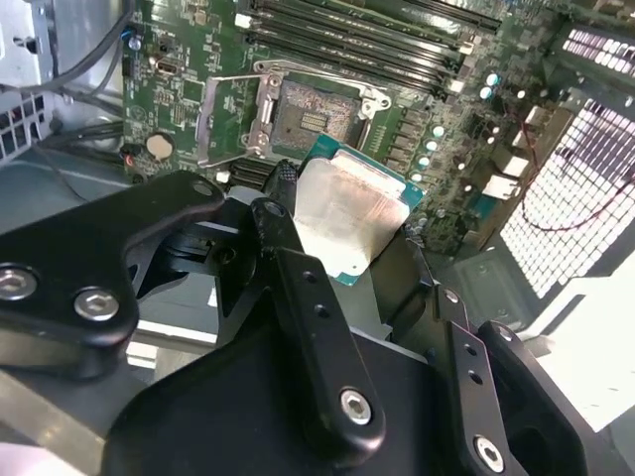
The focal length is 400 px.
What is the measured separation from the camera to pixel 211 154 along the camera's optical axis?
0.317 meters

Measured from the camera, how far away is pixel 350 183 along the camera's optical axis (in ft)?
0.449

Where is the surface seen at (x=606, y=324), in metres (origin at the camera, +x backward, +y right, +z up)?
(-0.231, 0.173, -0.053)

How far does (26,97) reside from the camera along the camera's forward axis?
0.920ft

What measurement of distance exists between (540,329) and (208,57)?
0.925 feet

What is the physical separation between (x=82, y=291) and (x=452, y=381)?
7.0 centimetres

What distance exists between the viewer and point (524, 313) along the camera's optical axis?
0.833ft

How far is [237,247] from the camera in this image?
108 mm

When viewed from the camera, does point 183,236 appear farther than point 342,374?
Yes

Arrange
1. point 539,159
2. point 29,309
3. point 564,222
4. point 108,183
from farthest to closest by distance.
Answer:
point 108,183 → point 539,159 → point 564,222 → point 29,309

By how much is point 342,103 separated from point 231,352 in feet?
0.824

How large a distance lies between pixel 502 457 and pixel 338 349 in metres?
0.033

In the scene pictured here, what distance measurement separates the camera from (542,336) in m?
0.239

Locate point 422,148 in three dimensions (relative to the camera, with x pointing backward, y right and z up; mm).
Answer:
(-311, 84, 70)

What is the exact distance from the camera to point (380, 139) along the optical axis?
307 millimetres

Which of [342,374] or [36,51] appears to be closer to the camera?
[342,374]

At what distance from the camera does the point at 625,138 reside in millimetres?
216

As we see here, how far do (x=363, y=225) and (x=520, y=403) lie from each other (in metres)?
0.075

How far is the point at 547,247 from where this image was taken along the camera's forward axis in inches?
10.12

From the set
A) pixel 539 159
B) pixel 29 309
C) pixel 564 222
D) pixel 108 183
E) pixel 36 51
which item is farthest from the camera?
pixel 108 183

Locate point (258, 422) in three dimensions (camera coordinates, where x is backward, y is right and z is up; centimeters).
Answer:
(-6.0, -0.9, -2.9)

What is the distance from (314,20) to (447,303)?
221 mm

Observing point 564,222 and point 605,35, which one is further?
point 564,222
